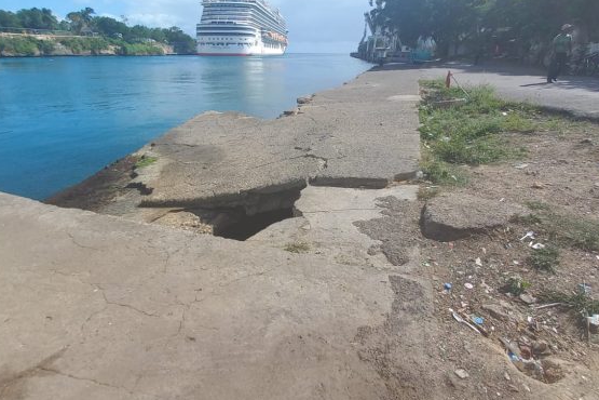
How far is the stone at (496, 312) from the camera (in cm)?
233.4
